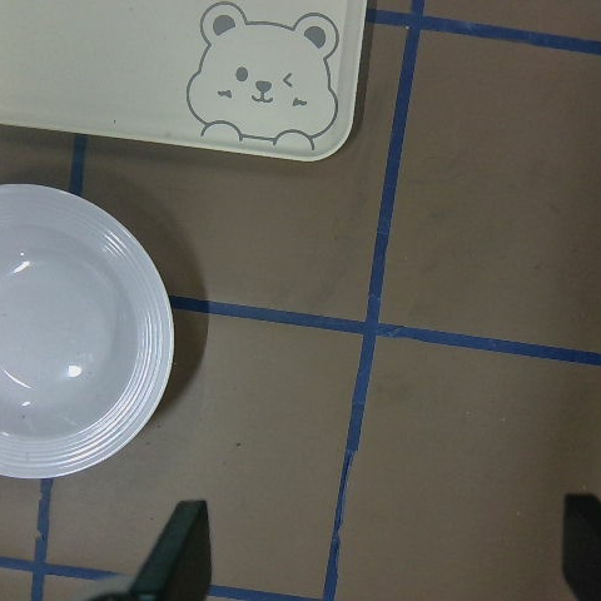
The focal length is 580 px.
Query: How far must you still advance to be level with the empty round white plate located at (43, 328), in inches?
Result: 11.9 in.
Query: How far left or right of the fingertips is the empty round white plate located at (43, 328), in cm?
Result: Left: 24.8 cm.
